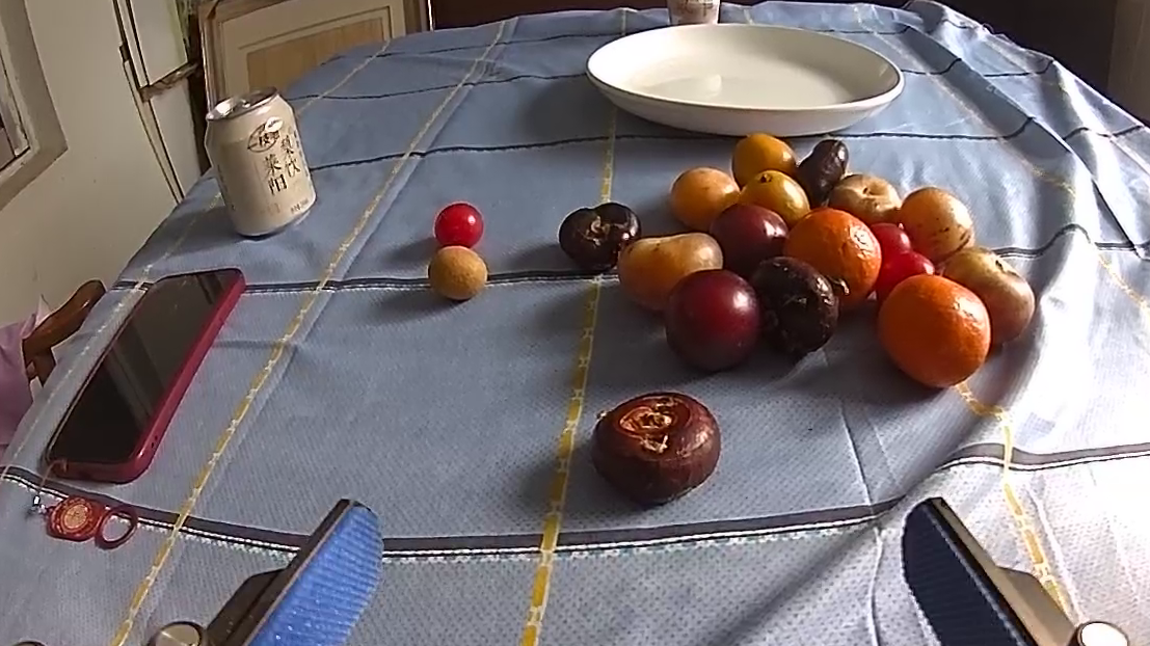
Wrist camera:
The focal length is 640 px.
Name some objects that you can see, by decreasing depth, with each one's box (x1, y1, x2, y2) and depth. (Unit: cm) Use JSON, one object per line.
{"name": "white oval plate", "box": [587, 24, 903, 137], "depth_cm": 53.7}
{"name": "small yellow brown fruit", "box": [732, 134, 798, 184], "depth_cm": 35.2}
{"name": "beige drink can", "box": [206, 89, 316, 237], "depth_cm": 34.3}
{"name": "red cherry", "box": [434, 201, 484, 247], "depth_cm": 33.5}
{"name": "small yellow brown fruit", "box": [669, 167, 740, 232], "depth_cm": 33.4}
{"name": "small yellow brown fruit", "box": [741, 170, 811, 226], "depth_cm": 31.7}
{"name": "small yellow brown fruit", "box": [829, 173, 902, 225], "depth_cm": 31.6}
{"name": "small yellow brown fruit", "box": [428, 246, 488, 302], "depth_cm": 29.8}
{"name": "red cherry", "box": [871, 223, 915, 260], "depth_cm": 28.9}
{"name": "small yellow brown fruit", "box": [898, 187, 974, 266], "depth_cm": 28.9}
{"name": "small yellow brown fruit", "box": [617, 233, 723, 313], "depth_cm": 27.4}
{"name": "red cherry", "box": [875, 251, 935, 300], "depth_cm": 27.2}
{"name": "orange fruit", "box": [784, 208, 882, 312], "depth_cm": 26.5}
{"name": "small yellow brown fruit", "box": [938, 248, 1036, 348], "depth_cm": 24.7}
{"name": "smartphone with red case", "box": [46, 269, 245, 483], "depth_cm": 23.2}
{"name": "orange fruit", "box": [878, 275, 991, 388], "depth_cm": 22.4}

